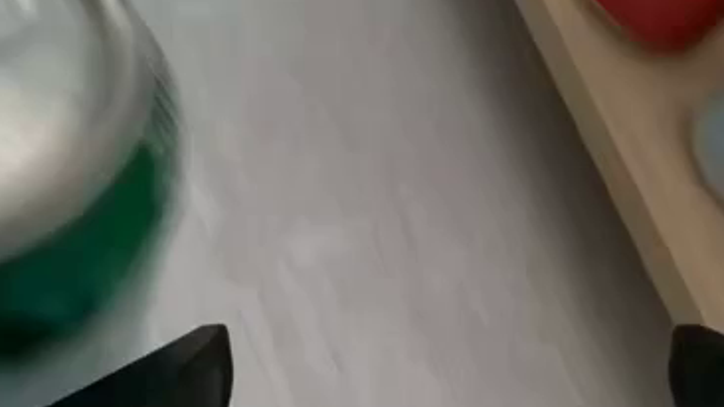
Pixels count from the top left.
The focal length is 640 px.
Quick one: depth of pixel x=236, y=364? About 7.3 inches
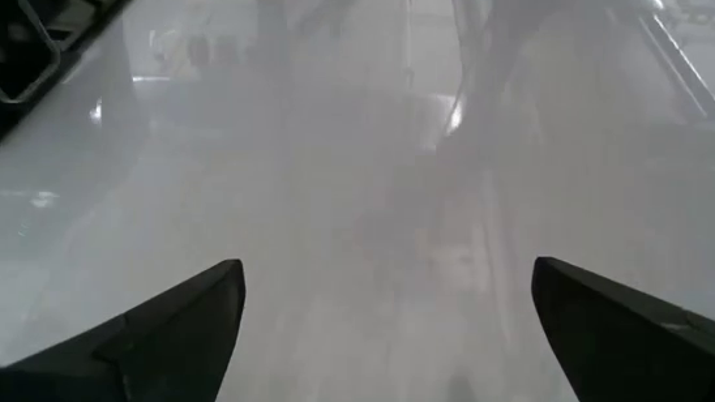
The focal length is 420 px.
Quick one: depth of pixel x=381, y=290? About 6.3 inches
